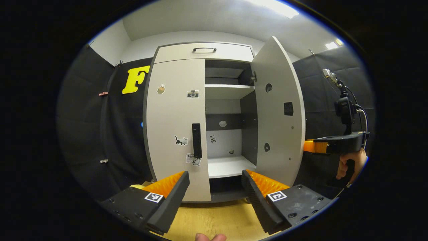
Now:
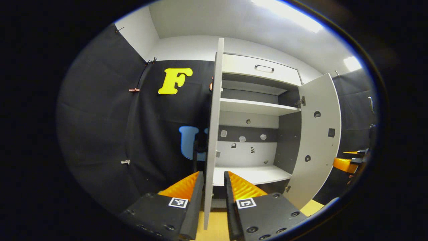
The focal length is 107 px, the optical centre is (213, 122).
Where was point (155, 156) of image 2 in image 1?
[127, 152]
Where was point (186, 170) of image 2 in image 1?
hidden
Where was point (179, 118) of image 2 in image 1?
[140, 114]
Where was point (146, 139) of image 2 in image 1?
[117, 137]
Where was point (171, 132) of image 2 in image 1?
[135, 128]
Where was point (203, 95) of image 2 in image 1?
hidden
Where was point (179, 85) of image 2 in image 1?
[139, 82]
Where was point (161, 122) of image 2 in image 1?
[126, 120]
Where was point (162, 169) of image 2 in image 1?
[135, 164]
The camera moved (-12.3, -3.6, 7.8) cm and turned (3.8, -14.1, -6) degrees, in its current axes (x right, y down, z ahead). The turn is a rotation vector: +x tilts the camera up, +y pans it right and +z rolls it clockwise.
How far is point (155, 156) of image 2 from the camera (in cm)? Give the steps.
Same point in image 1: (127, 152)
Lens distortion: too large to triangulate
Depth by eye ≈ 70.0 cm
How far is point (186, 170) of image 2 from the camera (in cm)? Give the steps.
Same point in image 1: hidden, so can't triangulate
Depth by eye ≈ 69.3 cm
